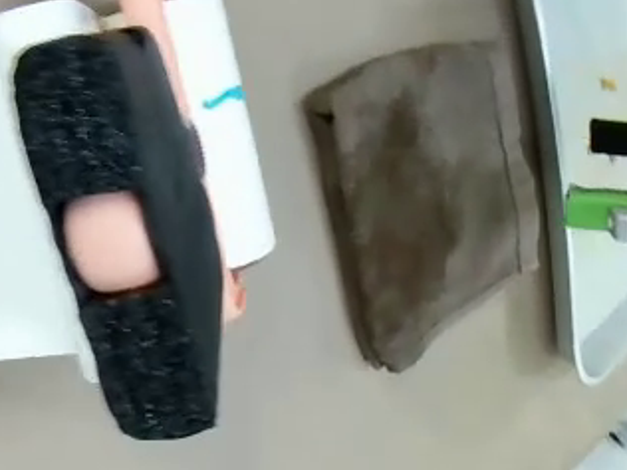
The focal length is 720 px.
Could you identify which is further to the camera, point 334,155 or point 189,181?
point 334,155

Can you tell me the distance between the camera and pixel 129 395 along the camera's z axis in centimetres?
13.6

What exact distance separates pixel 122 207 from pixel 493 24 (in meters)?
0.399

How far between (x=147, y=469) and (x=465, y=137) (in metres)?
0.268

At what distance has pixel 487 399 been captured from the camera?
0.499 meters

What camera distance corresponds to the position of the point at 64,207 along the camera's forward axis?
12.7 centimetres

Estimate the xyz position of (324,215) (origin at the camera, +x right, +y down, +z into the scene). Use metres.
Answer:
(0.006, -0.010, 0.375)

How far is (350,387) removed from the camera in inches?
15.73

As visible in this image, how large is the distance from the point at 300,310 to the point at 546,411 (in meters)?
0.302

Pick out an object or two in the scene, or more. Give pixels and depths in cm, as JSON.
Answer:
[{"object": "lint roller", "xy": [137, 219], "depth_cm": 12.9}]

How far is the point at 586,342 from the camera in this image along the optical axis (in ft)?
1.937

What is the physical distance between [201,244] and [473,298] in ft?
1.062

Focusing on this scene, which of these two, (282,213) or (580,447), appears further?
(580,447)

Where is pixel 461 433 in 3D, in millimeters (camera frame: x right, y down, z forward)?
(105, 135, 481)

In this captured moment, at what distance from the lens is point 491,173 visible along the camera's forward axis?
454 millimetres

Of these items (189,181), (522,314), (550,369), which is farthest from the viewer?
(550,369)

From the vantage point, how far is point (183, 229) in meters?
0.141

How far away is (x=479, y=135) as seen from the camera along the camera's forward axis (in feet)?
1.450
